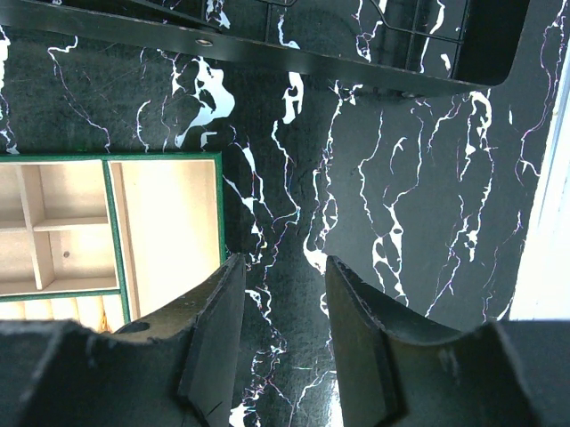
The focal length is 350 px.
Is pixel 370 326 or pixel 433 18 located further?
pixel 433 18

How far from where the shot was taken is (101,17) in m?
0.145

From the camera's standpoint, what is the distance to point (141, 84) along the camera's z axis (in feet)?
0.717

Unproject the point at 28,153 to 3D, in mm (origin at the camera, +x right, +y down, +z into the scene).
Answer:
(-164, -40, 217)

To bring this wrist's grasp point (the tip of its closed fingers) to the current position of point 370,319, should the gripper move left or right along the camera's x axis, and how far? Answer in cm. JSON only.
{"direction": "right", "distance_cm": 2.1}

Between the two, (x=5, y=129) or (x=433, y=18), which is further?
(x=433, y=18)

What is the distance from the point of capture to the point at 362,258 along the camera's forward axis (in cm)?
27.2

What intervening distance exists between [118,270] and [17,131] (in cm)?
10.6

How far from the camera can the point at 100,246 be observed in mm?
232

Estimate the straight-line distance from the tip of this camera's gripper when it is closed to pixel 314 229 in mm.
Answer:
114

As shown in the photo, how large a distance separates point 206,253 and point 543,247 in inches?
11.15

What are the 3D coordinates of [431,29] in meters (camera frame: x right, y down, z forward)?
(0.099, -0.130, 0.239)

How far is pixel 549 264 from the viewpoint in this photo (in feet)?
0.994

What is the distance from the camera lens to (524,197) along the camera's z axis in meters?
0.283

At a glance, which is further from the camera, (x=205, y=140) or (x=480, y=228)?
(x=480, y=228)

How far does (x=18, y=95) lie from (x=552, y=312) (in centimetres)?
45.0

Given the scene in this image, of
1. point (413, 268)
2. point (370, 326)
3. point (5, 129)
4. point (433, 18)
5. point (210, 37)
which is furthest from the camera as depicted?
point (413, 268)

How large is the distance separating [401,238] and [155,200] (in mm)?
184

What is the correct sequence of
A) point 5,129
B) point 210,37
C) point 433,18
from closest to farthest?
point 210,37
point 5,129
point 433,18

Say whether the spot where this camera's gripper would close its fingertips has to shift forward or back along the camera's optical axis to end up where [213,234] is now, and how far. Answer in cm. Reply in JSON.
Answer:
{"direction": "forward", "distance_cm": 9.5}

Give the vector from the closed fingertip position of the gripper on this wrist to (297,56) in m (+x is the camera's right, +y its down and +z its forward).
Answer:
(0.006, -0.098, 0.020)

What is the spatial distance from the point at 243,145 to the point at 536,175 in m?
0.236

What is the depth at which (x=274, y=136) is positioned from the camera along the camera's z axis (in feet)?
0.786

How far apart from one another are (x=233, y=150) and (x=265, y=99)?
41 mm

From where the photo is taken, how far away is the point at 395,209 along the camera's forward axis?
267 mm

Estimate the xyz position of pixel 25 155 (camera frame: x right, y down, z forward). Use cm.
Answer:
(-15.5, -3.7, 20.4)

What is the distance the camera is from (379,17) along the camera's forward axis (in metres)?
0.232
